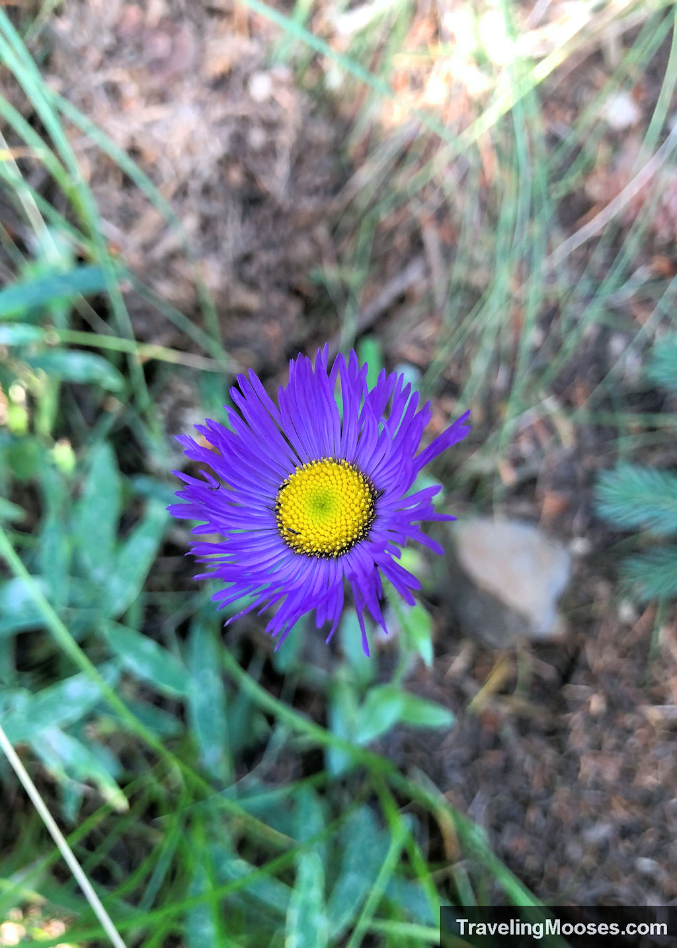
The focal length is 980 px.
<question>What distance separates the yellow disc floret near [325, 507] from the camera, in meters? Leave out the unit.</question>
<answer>0.138</answer>
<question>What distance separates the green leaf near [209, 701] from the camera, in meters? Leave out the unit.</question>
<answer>0.161</answer>
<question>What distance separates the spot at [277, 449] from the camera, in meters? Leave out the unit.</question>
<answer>0.144</answer>
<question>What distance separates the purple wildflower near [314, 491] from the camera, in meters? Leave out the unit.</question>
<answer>0.139</answer>
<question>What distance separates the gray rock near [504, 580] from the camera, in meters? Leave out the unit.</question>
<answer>0.170</answer>
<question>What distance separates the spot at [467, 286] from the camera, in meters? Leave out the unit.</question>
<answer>0.183</answer>
